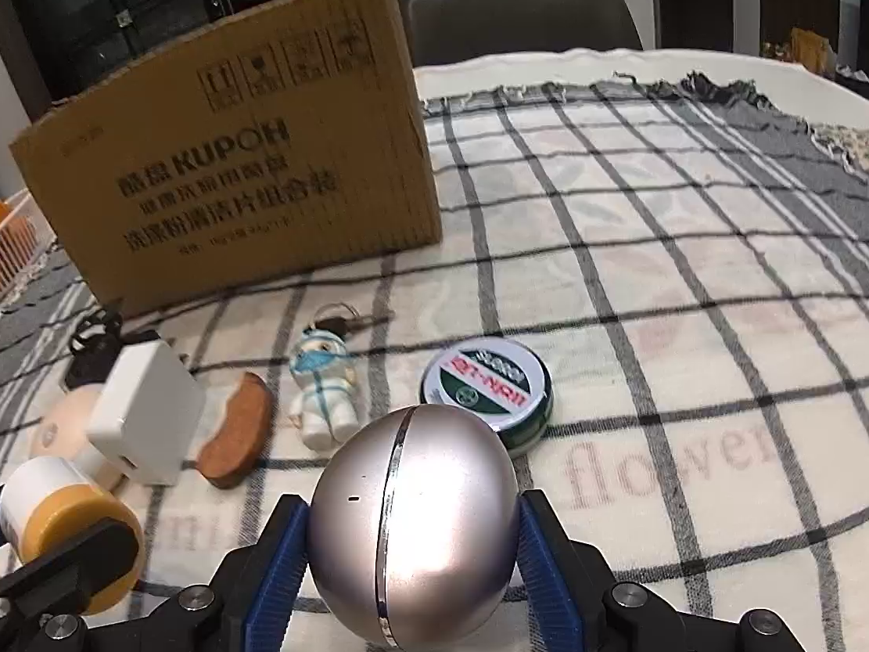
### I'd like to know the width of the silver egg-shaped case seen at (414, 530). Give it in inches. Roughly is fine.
2 in

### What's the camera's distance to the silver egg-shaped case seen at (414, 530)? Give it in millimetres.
99 mm

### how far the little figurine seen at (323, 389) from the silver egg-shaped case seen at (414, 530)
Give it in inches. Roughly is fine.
4 in

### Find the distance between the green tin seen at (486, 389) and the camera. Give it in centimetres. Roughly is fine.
17 cm

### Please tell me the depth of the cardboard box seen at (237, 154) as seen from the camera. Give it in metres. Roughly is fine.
0.21 m

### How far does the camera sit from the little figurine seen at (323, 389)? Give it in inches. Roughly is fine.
7 in

